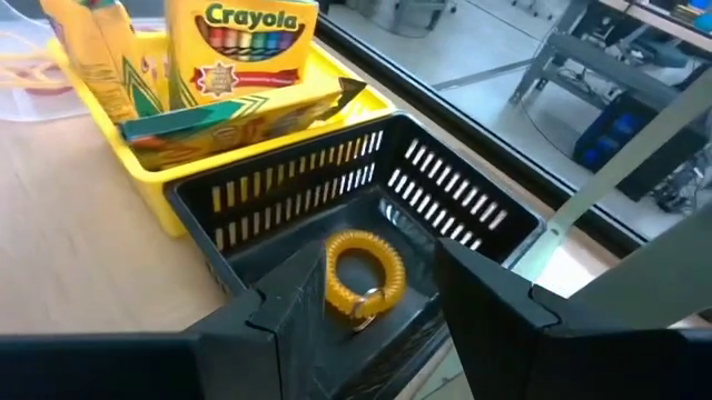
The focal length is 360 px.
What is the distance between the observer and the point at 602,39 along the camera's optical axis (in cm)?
248.8

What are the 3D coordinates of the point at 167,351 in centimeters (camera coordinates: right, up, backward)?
(-1.7, -1.4, -3.4)

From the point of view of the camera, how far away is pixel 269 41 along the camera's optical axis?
0.631 feet

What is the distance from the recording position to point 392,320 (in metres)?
0.185

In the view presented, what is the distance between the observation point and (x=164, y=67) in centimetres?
21.0

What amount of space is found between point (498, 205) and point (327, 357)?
122 millimetres

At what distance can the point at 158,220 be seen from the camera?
0.589 ft

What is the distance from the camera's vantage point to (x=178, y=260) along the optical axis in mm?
175

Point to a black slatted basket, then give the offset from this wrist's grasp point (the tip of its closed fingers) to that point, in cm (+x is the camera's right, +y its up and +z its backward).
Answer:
(334, 183), offset (-2.3, 2.6, -10.8)

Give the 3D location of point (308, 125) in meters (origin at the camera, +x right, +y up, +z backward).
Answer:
(-0.024, 0.038, -0.190)

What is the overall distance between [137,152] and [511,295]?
0.474ft

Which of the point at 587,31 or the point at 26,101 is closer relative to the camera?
the point at 26,101

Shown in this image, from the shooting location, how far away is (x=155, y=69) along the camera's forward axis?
8.21 inches

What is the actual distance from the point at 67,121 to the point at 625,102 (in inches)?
100.45

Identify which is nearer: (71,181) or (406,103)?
(71,181)

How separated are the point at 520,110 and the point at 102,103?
268.9cm

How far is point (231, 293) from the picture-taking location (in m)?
0.119

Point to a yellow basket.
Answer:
(168, 216)
